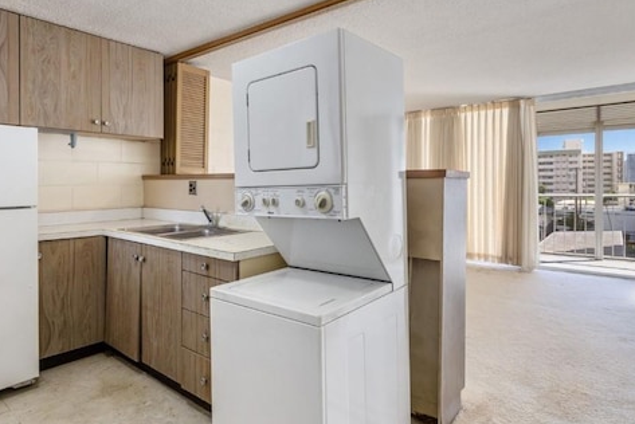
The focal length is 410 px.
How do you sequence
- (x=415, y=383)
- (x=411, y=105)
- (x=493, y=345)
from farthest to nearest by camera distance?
(x=411, y=105)
(x=493, y=345)
(x=415, y=383)

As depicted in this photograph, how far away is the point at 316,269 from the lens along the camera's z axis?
1835mm

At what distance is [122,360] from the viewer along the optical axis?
2676 mm

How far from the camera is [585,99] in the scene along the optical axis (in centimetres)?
566

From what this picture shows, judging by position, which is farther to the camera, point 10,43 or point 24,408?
point 10,43

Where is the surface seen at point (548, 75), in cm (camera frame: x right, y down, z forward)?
(239, -140, 446)

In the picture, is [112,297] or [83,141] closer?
[112,297]

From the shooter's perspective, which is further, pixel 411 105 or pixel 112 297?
pixel 411 105

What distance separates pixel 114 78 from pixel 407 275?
2628mm

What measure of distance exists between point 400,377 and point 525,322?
2.27 metres

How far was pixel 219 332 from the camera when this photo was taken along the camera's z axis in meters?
1.52

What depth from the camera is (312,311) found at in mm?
1257

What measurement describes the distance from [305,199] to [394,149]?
454mm

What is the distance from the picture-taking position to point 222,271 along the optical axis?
1.90 meters

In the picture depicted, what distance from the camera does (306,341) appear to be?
1246 mm

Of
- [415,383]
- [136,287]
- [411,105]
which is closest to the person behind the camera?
[415,383]

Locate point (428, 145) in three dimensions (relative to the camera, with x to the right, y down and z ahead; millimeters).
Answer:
(1651, -973, 6275)

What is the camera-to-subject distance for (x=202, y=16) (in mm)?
2753

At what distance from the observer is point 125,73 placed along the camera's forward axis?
3171 millimetres

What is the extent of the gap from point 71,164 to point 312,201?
2551 mm

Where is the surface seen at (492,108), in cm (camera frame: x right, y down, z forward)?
(233, -138, 570)

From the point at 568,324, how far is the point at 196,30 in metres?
3.67

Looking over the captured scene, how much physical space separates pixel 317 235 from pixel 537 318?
2.76m
